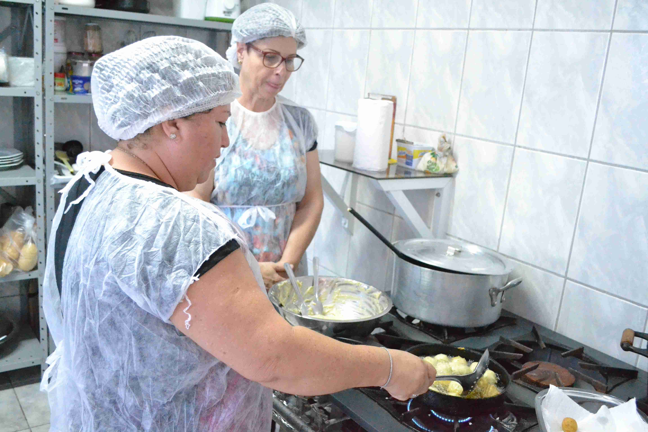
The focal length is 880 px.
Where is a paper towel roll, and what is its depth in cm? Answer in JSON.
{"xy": [373, 135], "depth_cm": 268.1}
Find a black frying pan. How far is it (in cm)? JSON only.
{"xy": [457, 401], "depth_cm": 197.7}
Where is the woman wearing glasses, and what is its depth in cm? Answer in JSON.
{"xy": [269, 147], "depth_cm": 267.2}
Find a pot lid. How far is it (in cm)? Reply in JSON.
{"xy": [455, 255], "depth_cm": 244.5}
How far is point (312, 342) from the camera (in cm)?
173.6
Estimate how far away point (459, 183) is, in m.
2.70
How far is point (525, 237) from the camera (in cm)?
251.8
